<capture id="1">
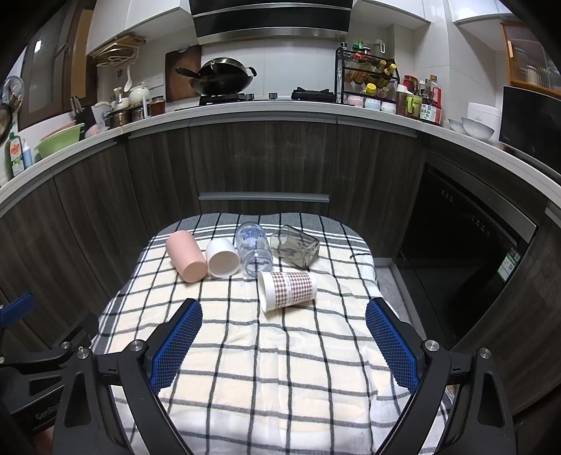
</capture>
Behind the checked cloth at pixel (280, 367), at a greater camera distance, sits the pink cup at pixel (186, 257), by 118 millimeters.
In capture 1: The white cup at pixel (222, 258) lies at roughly 415 millimeters from the camera.
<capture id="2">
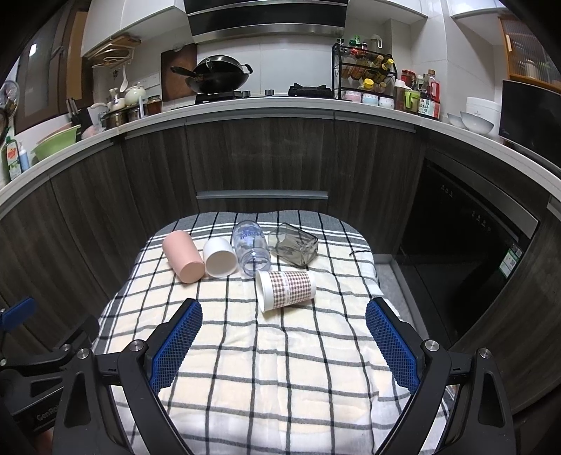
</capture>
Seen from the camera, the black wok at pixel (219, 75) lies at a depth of 737 millimeters.
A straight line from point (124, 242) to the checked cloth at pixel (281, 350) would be 984 millimeters long.
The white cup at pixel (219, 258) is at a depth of 407 millimeters.
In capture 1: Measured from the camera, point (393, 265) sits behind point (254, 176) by 201 millimeters.
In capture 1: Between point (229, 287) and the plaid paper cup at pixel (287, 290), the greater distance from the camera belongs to point (229, 287).
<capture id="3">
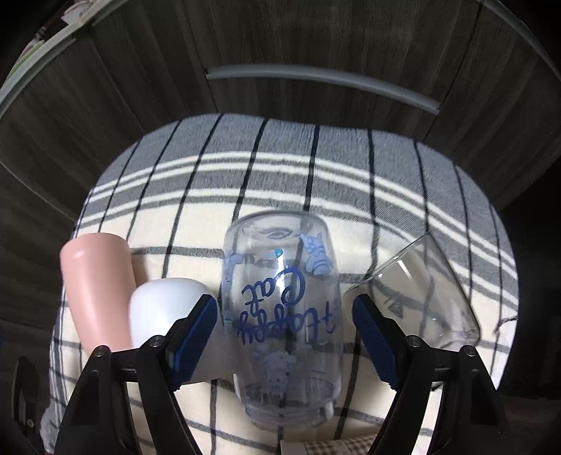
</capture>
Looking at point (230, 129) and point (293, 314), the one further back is point (230, 129).
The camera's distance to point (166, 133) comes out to 242 millimeters.
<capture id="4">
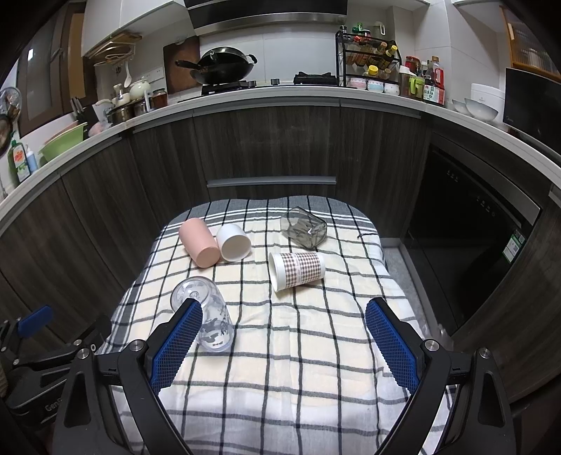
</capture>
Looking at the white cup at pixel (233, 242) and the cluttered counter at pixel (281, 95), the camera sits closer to the white cup.
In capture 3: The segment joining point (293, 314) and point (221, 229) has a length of 117 millimeters.
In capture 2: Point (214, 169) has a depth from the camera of 845 millimeters.
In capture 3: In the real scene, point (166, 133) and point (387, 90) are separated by 450 millimeters, point to point.
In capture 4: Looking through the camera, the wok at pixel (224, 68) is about 735 millimeters away.
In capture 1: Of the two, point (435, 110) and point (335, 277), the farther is point (435, 110).
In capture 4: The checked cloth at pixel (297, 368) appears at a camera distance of 280 millimeters.
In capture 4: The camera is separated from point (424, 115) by 646 millimeters.
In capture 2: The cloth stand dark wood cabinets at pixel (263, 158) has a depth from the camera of 814 millimeters.
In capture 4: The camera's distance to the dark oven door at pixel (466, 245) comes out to 530 millimeters.
